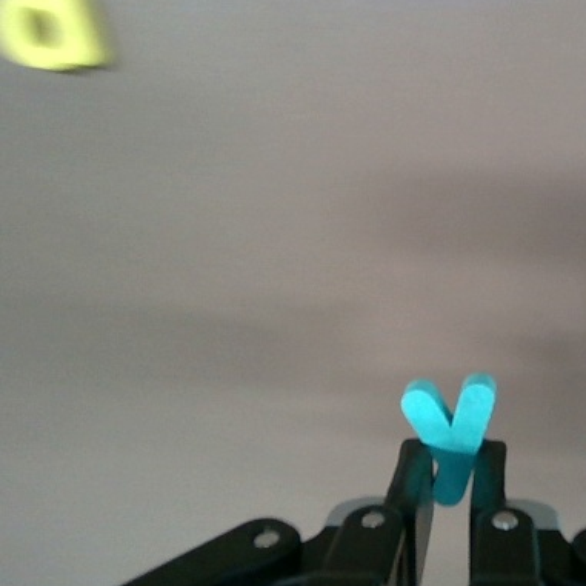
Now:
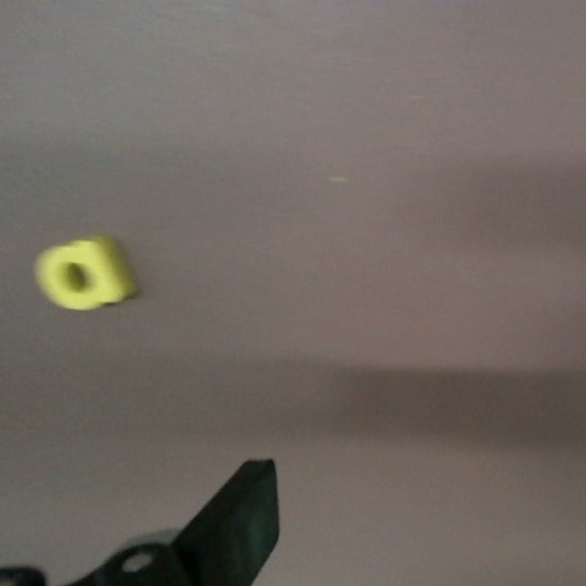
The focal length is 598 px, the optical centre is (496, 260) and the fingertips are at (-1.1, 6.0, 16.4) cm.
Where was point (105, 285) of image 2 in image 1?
[76, 42]
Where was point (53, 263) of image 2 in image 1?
[13, 5]
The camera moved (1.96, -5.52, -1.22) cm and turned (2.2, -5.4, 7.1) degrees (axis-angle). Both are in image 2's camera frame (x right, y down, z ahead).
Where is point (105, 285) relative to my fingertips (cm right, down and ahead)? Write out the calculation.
Same point in image 1: (76, 42)
Lens distortion: small
Without the rotation = (76, 42) rotated by (-2.2, 5.4, -7.1) degrees = (139, 126)
Parallax in y = 126 - 285 = -159 px
Pixels from centre = 126 - 260 = -134 px
Depth = (focal length * move down - pixels from centre * move ahead) / parallax = (598 * (-5.52) - (-134) * (-1.22)) / (-159) = (-3300.96 - 163.48) / (-159) = -3464.44 / (-159) = 21.8 cm
Right of the camera = (x - centre x) * depth / focal length = (105 - 496) * 21.8 / 598 = -14.3 cm
Down from the camera = (y - centre y) * depth / focal length = (285 - 260) * 21.8 / 598 = 0.9 cm
From the fingertips = (right, down, depth) - fingertips = (-14.3, 0.9, 21.8) - (-1.1, 6.0, 16.4) = (-13.2, -5.1, 5.4) cm
Between the fingers? no
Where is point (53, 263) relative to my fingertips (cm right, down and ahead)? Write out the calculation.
Same point in image 1: (13, 5)
Lens distortion: small
Without the rotation = (13, 5) rotated by (-2.2, 5.4, -7.1) degrees = (82, 101)
Parallax in y = 101 - 263 = -162 px
Pixels from centre = 101 - 260 = -159 px
Depth = (focal length * move down - pixels from centre * move ahead) / parallax = (598 * (-5.52) - (-159) * (-1.22)) / (-162) = (-3300.96 - 193.98) / (-162) = -3494.94 / (-162) = 21.6 cm
Right of the camera: about -16.3 cm
Down from the camera: about 0.1 cm
From the fingertips = (right, down, depth) - fingertips = (-16.3, 0.1, 21.6) - (-1.1, 6.0, 16.4) = (-15.2, -5.9, 5.2) cm
Between the fingers? no
